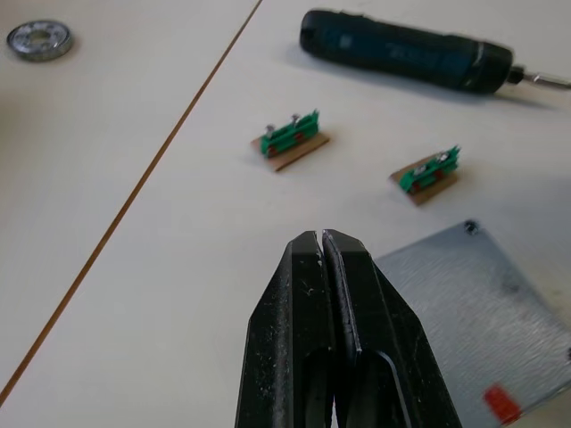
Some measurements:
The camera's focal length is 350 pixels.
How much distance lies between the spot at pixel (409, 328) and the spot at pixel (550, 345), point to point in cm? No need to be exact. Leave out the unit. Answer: 10
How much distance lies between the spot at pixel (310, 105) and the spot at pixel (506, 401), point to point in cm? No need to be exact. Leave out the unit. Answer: 22
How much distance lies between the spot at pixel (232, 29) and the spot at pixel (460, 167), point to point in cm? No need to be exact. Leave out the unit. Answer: 23
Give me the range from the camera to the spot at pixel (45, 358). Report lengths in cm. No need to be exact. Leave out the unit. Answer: 17
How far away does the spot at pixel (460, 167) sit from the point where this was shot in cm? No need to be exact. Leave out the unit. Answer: 25
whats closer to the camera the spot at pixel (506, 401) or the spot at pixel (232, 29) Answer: spot at pixel (506, 401)
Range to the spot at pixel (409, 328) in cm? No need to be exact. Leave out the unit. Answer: 6
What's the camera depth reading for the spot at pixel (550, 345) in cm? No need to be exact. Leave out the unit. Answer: 13
